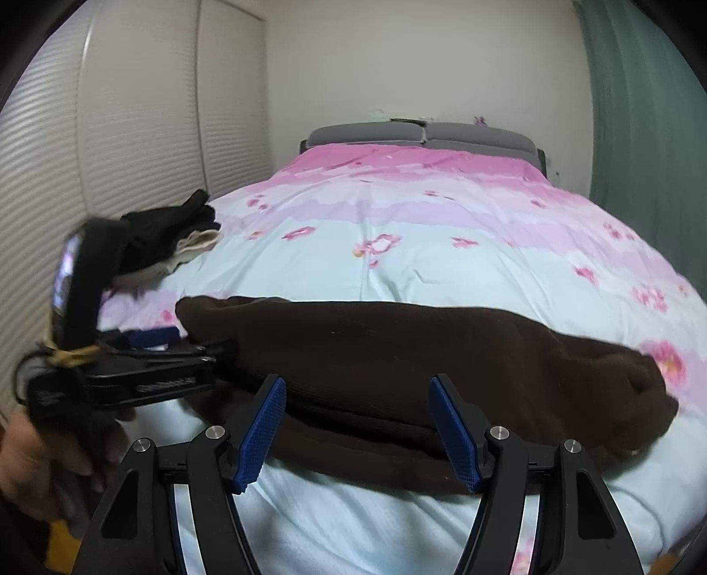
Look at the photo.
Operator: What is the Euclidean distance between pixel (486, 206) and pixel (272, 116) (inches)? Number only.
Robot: 90.6
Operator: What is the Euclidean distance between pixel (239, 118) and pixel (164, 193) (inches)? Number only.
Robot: 37.9
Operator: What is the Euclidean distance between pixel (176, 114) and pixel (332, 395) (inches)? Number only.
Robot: 73.0
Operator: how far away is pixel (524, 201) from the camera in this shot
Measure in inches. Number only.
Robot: 27.3
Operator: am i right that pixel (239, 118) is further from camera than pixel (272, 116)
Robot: No.
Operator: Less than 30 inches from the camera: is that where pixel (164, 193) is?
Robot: No.
